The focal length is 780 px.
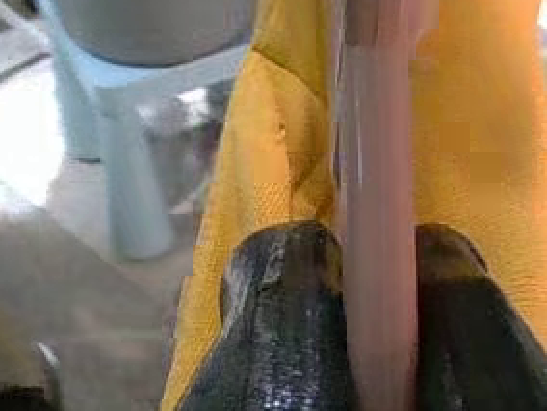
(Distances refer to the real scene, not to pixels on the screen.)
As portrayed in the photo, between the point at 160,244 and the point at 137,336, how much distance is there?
13.7 cm

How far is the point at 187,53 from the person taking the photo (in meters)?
0.95

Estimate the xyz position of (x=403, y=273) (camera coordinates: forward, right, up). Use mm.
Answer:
(67, 11, -6)

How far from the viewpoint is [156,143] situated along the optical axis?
1.24 m

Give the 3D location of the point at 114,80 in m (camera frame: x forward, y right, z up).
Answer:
(0.931, -0.181, 0.143)

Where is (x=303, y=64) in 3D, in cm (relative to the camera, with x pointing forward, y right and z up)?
(12.2, 0.5, 2.1)

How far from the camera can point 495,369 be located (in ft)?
0.20

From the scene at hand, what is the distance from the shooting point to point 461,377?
61 mm

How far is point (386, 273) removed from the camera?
6.7cm

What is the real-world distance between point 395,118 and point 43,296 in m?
1.03

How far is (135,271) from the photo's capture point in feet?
3.51

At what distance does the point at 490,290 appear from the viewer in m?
0.07

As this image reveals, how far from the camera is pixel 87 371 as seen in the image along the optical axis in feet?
3.18

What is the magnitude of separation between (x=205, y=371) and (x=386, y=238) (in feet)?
0.06

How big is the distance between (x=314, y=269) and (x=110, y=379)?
0.93 metres

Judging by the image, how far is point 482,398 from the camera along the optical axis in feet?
0.19

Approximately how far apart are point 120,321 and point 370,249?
98.2cm

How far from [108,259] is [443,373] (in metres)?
1.05
